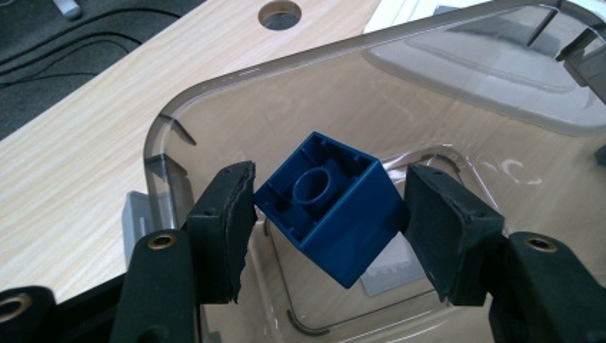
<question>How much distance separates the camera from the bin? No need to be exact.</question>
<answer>15 cm.</answer>
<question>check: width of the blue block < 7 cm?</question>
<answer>Yep.</answer>
